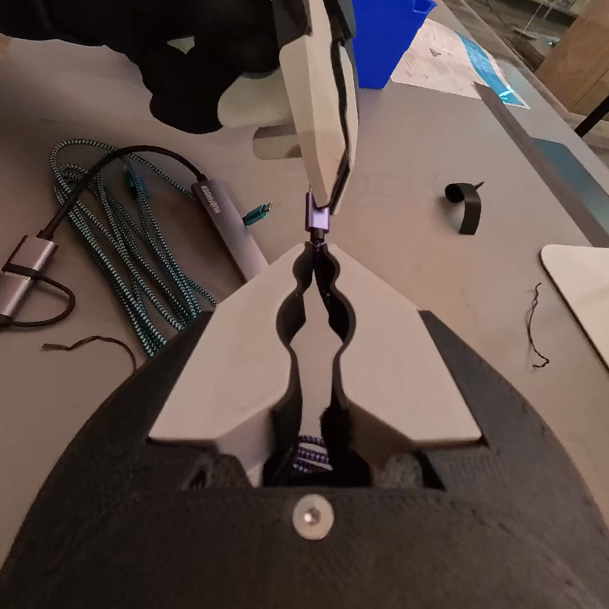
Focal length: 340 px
Less than 50 centimeters from the camera: is that where the grey adapter @ [16, 285] is? True or false?
Answer: true
Less than 80 centimeters from the camera: is that where the desk @ [418, 232] is? True or false?
Answer: true
Less than 20 centimeters from the camera: is that where the spot at [448, 182] is? True or false?
Answer: false
Less than 30 centimeters from the camera: is that where the teal USB-C plug @ [257, 214] is? True or false?
Answer: true
Less than 11 centimeters from the camera: is that where the hub @ [227, 218] is? True or false?
Answer: false
Less than 40 centimeters from the camera: is that where the spot at [352, 101] is? True or false?
Answer: true
